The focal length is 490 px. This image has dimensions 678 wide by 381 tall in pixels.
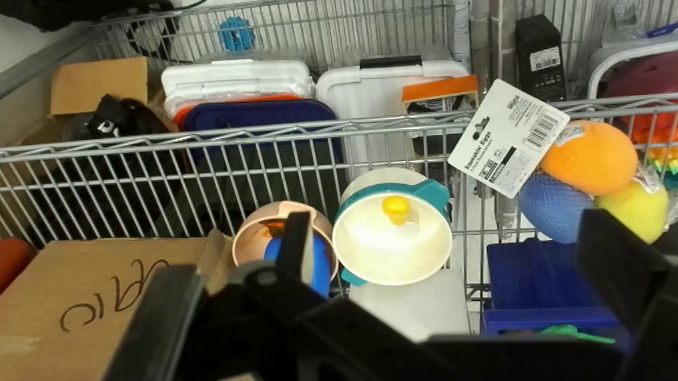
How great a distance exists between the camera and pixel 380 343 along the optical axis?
0.087 meters

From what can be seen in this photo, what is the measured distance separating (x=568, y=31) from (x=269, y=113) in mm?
655

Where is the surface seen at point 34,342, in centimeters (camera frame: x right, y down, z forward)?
(-30.0, 15.0, 50.1)

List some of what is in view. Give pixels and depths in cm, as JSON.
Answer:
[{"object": "ball", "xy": [396, 207], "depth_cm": 48.0}]

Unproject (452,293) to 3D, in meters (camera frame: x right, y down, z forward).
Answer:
(0.130, 0.118, 0.558)

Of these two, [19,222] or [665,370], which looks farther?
[19,222]

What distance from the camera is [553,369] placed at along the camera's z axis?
0.287ft

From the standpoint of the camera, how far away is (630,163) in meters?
0.433

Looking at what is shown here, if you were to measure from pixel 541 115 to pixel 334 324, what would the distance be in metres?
0.407

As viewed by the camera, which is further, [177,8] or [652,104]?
[177,8]

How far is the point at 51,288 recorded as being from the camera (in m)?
0.567

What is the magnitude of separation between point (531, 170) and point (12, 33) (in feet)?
3.113

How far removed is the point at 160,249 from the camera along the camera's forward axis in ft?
1.959

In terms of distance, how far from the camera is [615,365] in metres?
0.086

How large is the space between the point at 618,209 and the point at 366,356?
18.10 inches

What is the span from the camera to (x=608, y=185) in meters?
0.443

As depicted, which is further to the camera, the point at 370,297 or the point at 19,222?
the point at 19,222

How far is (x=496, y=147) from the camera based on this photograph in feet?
1.548
